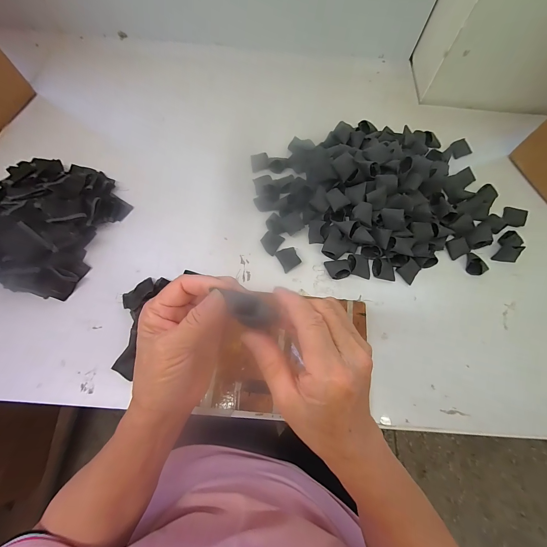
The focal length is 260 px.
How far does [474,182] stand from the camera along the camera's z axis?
21.45 inches

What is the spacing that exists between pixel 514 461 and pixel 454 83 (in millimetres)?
1380

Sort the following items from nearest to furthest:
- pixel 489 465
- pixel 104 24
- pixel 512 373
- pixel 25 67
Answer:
pixel 512 373 < pixel 25 67 < pixel 104 24 < pixel 489 465

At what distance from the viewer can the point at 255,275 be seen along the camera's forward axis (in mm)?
458

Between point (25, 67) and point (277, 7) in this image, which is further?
point (277, 7)

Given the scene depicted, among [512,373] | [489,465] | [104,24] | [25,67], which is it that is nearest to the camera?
[512,373]

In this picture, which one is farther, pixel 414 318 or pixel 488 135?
pixel 488 135

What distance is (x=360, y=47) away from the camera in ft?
2.47

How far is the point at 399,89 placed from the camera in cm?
65.9

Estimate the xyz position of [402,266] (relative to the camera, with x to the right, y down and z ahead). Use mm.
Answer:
(226, -11, 453)

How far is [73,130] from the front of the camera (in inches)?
21.85

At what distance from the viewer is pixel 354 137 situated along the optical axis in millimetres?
518

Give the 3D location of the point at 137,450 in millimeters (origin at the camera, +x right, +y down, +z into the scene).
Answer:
(-107, 139, 203)

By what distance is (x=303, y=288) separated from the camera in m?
0.45

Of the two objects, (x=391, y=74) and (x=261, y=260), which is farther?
(x=391, y=74)

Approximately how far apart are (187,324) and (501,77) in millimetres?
798

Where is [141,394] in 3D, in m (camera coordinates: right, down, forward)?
(-0.093, 0.085, 0.181)

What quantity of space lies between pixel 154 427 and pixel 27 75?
882 millimetres

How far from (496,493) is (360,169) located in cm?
132.8

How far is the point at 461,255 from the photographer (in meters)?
0.48

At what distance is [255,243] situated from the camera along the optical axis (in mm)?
478

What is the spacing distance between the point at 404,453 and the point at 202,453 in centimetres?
100.4

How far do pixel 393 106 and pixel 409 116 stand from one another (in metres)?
0.05
